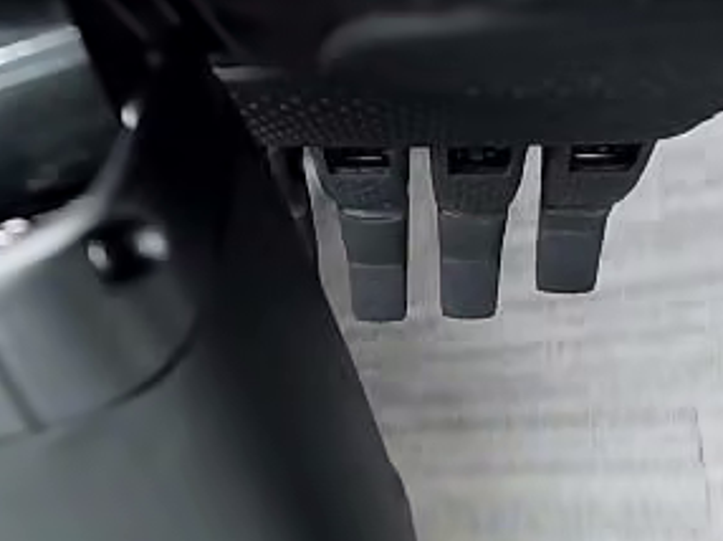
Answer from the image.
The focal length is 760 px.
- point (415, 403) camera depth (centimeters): 74.1
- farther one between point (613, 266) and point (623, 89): point (613, 266)
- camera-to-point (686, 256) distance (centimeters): 60.8
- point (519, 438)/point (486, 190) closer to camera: point (486, 190)
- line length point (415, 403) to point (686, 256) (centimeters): 28.9
